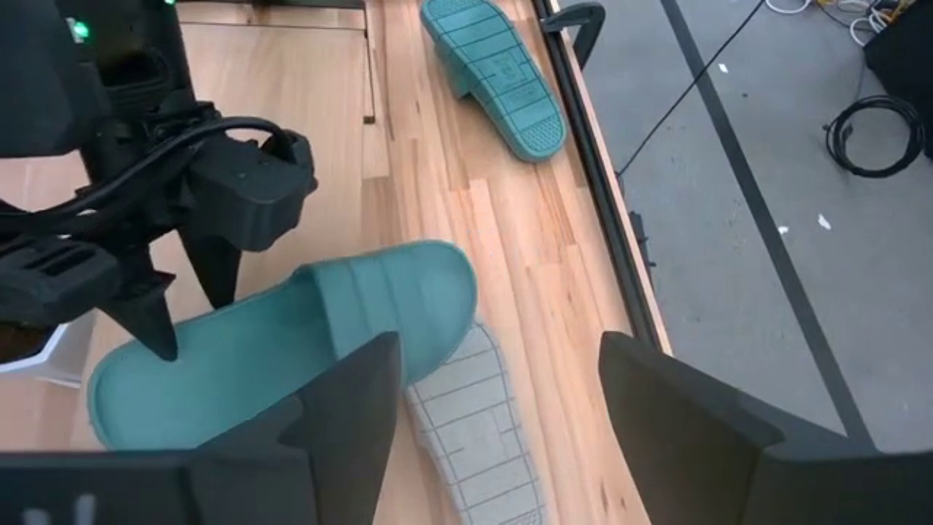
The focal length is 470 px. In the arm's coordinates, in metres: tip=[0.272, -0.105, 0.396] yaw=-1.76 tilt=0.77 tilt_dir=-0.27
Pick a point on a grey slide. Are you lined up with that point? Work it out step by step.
Grey slide: at (474, 409)
Spot straight below the gripper: (443, 438)
Offset right in the image ≈ 0.029 m
Offset up in the image ≈ 0.026 m
Image right, in the arm's axes = (cos(yaw), sin(yaw)) = (cos(-1.76), sin(-1.76)) = (-0.188, -0.982)
Image up, in the arm's axes = (-sin(yaw), cos(yaw)) = (0.982, -0.188)
Move = offset right × image right + offset up × image up = 0.029 × (-0.188, -0.982) + 0.026 × (0.982, -0.188) = (0.020, -0.033) m
Target = tip + move = (0.272, -0.105) + (0.020, -0.033) = (0.292, -0.138) m
Distance to move = √(0.020² + (-0.033)²) = 0.039 m
Lined up (within 0.02 m)? 0.039 ≥ 0.02, so no
